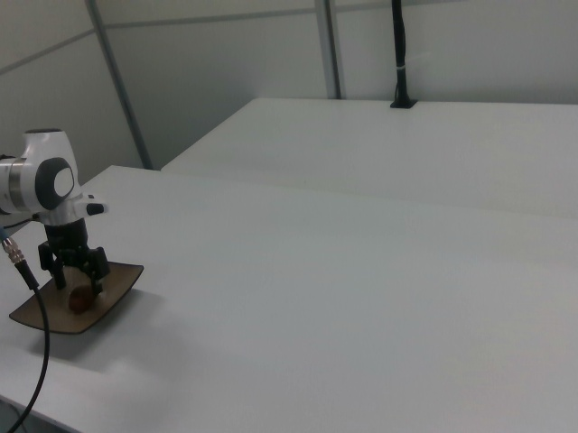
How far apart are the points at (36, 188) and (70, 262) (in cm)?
22.9
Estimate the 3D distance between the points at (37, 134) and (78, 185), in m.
0.127
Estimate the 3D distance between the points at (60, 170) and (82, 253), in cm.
20.9
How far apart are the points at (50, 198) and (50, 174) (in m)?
0.042
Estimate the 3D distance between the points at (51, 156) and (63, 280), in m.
0.319
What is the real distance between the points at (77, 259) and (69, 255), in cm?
2.1
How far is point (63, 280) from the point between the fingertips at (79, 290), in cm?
4.6
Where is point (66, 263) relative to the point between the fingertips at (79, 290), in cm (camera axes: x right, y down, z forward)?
-1.5, -5.8, -3.4
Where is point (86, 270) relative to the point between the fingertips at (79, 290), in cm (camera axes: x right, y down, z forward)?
3.2, -4.7, -5.1
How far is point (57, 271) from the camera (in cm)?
115.5
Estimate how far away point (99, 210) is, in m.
1.091
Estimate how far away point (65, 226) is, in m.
1.074
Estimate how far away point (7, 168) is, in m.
0.934
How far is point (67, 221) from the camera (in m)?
1.057
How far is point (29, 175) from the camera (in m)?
0.927
